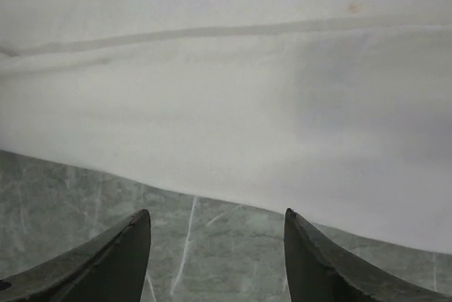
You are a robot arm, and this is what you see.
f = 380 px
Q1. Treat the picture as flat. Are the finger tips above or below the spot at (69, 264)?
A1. Above.

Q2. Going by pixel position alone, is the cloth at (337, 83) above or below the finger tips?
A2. Above.

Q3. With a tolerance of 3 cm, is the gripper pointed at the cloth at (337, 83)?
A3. No.

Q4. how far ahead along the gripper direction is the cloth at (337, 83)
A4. Approximately 8.8 cm.

